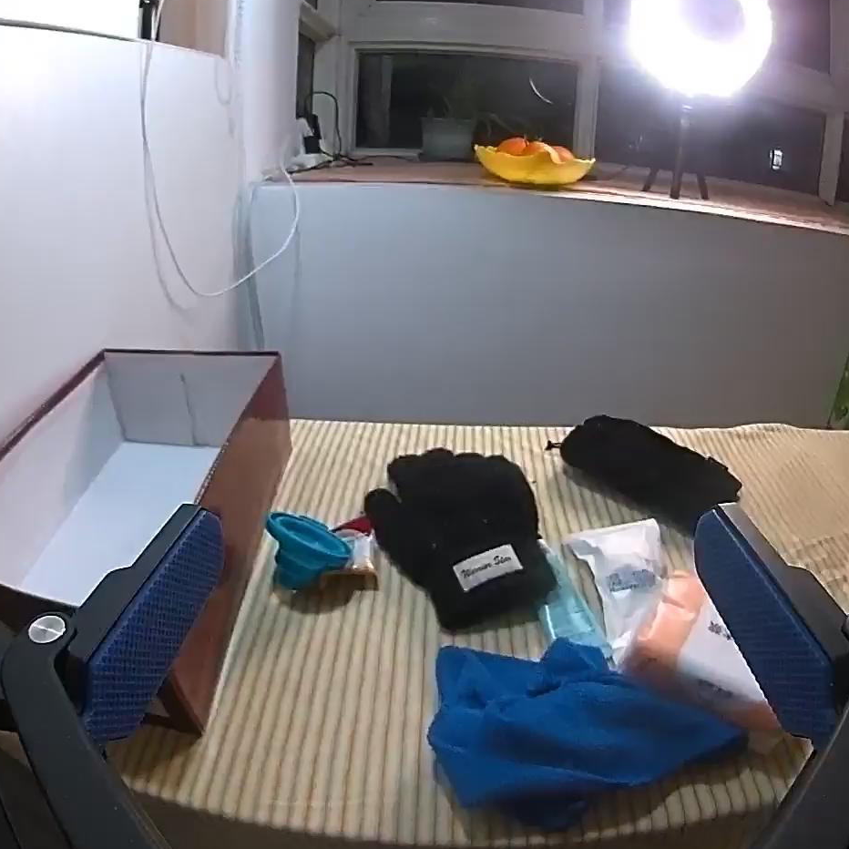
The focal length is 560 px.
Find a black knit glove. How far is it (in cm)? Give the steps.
Pixel: (463, 537)
Endpoints: (387, 558), (539, 512)
Apparent span = √((539 - 387)² + (558 - 512)²) = 159 px
Physical span ≈ 11.2 cm
Depth = focal length × physical span / apparent span = 560 × 11.2 / 159 = 39.4 cm
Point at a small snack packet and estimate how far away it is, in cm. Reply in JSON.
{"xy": [363, 559], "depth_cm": 36.0}
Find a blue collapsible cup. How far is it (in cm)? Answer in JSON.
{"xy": [303, 550], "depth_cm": 32.7}
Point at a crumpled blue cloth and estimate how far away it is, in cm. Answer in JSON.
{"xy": [563, 728], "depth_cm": 21.8}
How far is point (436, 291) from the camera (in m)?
0.872
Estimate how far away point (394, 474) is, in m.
0.429
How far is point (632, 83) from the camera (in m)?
1.418
